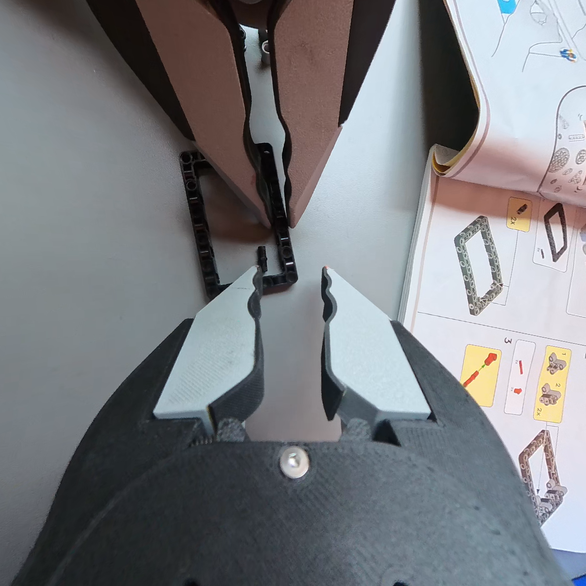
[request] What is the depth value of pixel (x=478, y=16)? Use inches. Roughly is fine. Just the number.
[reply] 6
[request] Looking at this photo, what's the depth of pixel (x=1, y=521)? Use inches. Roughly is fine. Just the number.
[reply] 5
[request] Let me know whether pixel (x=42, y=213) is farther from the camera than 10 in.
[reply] no
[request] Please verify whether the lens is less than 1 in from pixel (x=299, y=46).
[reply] no
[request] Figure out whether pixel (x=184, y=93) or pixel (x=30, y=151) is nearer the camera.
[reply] pixel (x=184, y=93)
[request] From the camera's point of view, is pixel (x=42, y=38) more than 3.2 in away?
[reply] yes
